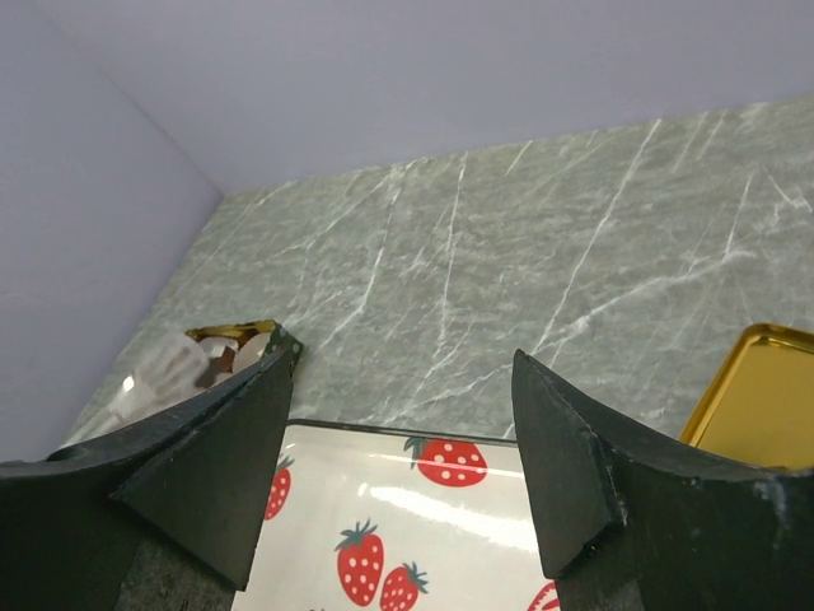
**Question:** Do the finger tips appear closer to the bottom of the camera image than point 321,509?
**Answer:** No.

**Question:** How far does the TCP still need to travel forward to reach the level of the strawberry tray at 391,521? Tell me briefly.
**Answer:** The strawberry tray is 4.8 centimetres ahead.

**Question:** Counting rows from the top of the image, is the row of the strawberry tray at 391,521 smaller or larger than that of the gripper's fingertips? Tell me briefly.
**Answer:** The row number is larger for the strawberry tray at 391,521.

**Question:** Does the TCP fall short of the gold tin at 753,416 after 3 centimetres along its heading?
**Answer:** Yes.

